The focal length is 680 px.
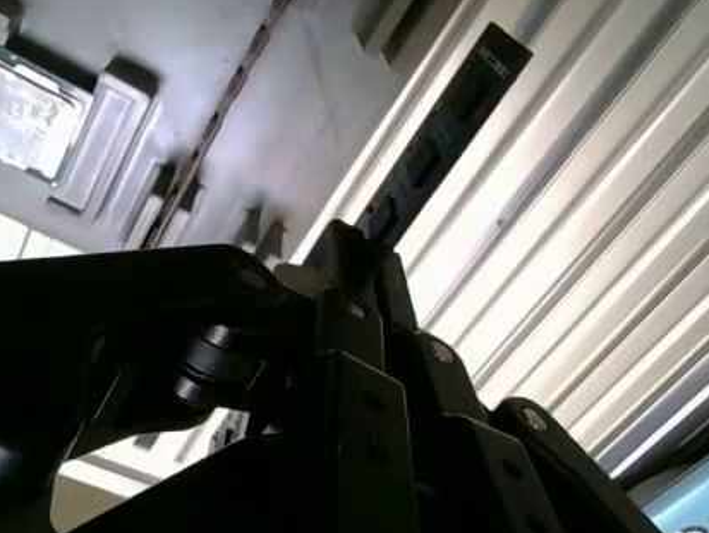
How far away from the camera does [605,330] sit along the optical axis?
302mm

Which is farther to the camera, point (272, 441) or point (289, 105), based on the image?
point (289, 105)

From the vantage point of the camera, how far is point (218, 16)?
219mm

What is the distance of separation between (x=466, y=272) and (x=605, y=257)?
2.25 inches

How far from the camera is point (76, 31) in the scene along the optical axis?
0.22 m

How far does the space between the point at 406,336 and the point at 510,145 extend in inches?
5.95

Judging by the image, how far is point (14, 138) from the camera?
0.727ft

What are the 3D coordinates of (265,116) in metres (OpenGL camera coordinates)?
(-0.031, 0.052, -0.237)

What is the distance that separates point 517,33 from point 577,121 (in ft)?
0.13

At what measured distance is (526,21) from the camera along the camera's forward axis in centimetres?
23.4

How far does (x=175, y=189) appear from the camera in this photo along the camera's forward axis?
23.6 centimetres

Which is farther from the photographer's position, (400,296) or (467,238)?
(467,238)

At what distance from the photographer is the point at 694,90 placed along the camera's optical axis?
0.25 m

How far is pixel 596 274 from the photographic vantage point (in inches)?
11.29

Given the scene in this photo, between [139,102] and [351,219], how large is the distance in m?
0.09

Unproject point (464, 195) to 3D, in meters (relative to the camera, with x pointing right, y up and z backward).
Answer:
(0.042, 0.027, -0.264)

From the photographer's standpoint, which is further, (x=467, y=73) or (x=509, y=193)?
(x=509, y=193)

